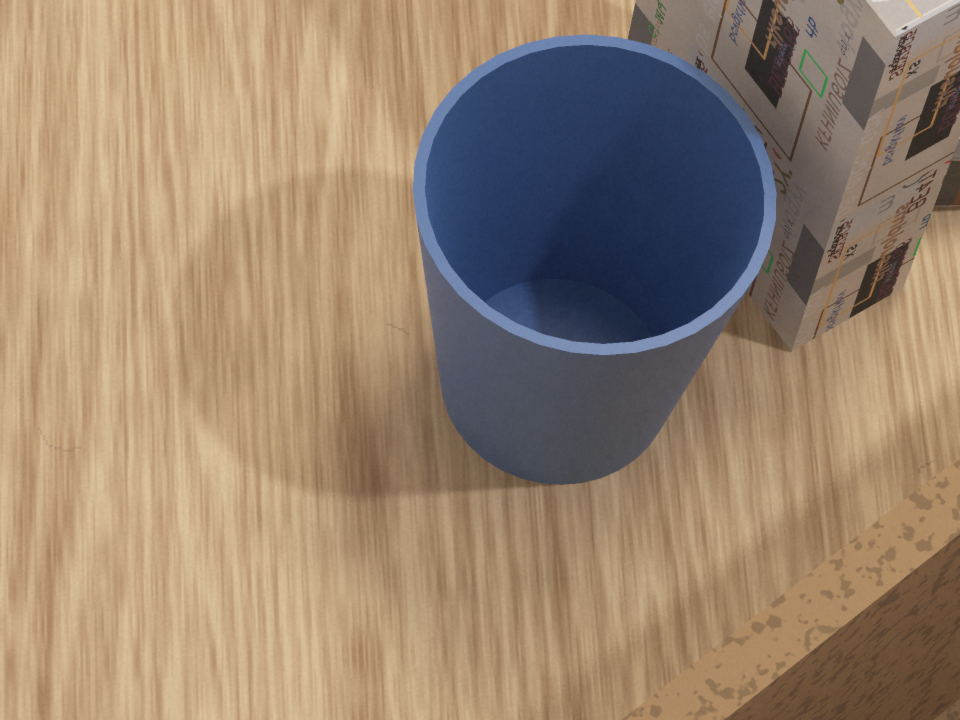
**depth of the spot at pixel x=921, y=589
I need it in meters.**
0.843

**How far away does the cup near x=583, y=246 sit from the point where this was shot? I need it in meters.**
1.021

**How far back from the lens is the spot at pixel x=734, y=149? I need it in meters.**
0.951

**From the camera, how far is the spot at pixel x=738, y=163? I need it in meters.**
0.951

**is the spot at pixel x=483, y=392 closer than 2 metres to the camera
True or false?**
true

**how far away is the spot at pixel x=720, y=382 from the camera in this shot
I need it in meters.**
1.029

